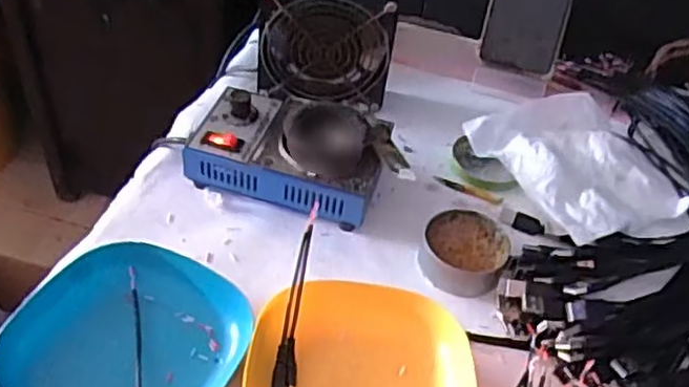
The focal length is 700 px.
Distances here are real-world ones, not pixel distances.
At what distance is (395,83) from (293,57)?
0.113 m

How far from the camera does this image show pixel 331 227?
560 mm

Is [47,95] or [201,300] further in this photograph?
[47,95]

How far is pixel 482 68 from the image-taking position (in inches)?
28.16

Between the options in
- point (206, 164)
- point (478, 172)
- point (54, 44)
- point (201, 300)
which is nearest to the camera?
point (201, 300)

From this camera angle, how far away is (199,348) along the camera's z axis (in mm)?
463

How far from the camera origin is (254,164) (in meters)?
0.544

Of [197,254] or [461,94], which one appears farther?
[461,94]

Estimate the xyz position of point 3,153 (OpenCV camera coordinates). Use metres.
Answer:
(-0.611, -0.071, 1.242)

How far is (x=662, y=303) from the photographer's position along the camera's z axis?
51.9 centimetres

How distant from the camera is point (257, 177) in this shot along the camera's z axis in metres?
0.548

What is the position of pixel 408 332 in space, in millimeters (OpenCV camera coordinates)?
(44, 97, 489)

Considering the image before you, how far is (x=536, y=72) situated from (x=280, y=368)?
0.398 meters

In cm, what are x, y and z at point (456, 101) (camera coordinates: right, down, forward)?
(10.9, -9.0, 68.7)

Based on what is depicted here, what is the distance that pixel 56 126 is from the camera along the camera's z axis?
113.8 cm

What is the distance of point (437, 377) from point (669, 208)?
0.278 metres

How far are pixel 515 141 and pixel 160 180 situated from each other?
1.002ft

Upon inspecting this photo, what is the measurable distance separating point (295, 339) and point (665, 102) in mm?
447

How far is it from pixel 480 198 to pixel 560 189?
0.212 ft

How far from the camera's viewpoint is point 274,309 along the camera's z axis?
1.517ft

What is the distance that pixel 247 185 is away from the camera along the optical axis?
0.557 m

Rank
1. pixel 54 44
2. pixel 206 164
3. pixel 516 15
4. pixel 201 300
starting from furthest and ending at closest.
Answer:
pixel 54 44 → pixel 516 15 → pixel 206 164 → pixel 201 300
